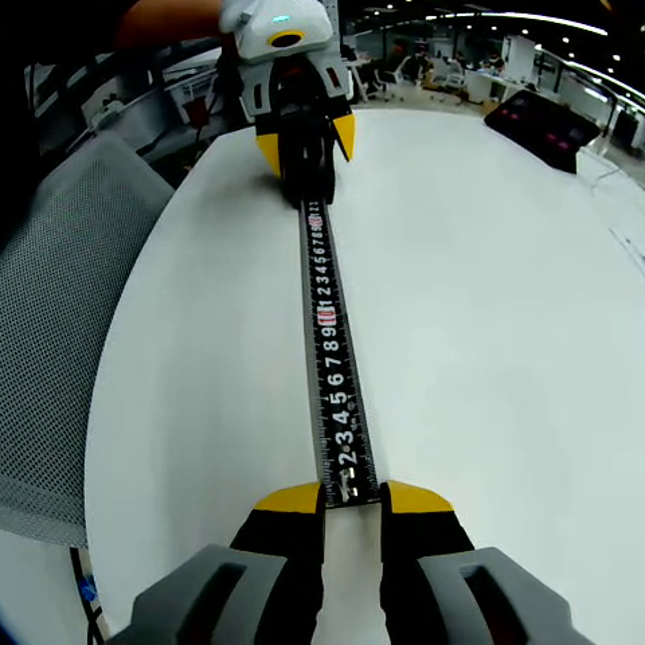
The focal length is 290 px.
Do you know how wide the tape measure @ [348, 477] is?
Around 2.4 cm across.
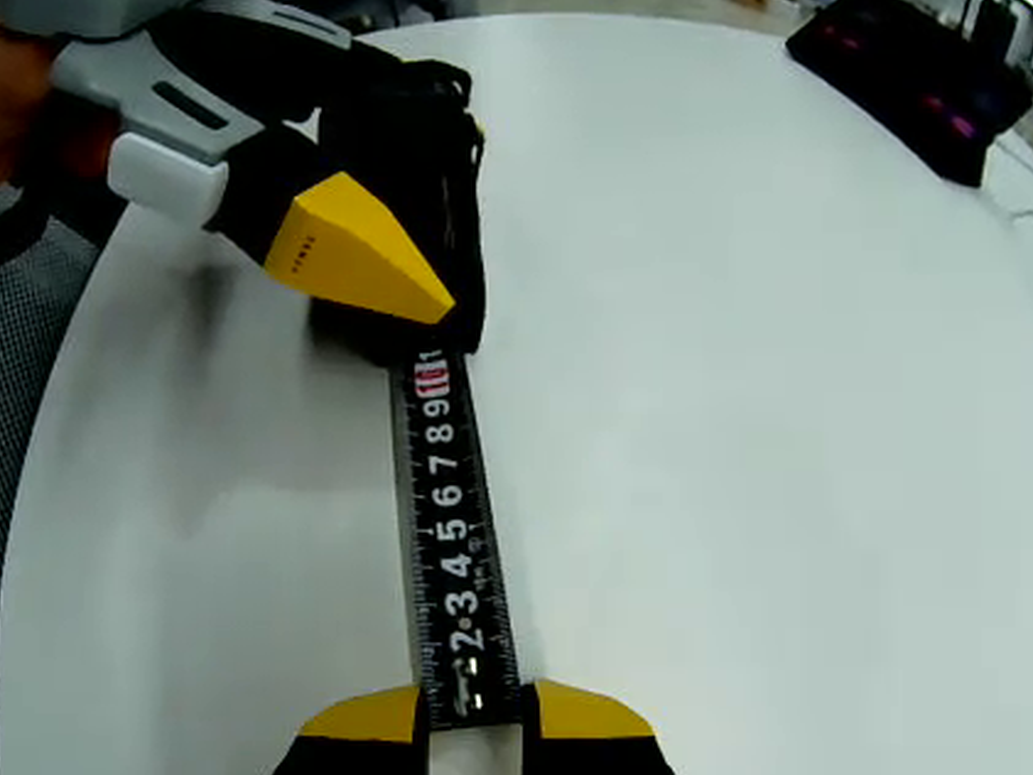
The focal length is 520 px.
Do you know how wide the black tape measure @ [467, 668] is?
Around 2.2 cm across.
